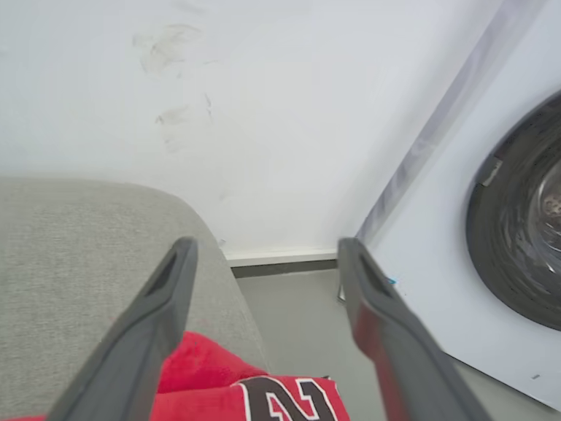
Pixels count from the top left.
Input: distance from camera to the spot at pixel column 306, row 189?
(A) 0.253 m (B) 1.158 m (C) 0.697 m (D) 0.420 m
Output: (C)
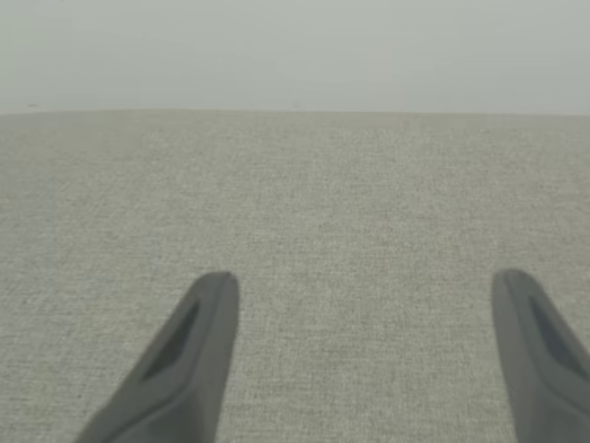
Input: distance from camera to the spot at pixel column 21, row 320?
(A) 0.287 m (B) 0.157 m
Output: (A)
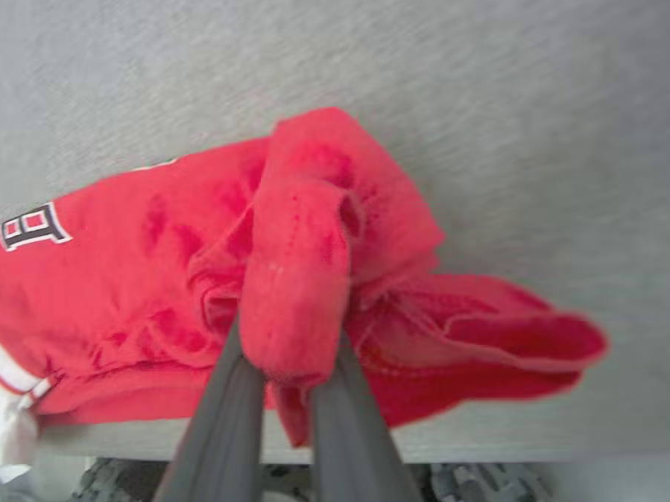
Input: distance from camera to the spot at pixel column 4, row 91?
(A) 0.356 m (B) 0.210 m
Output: (B)
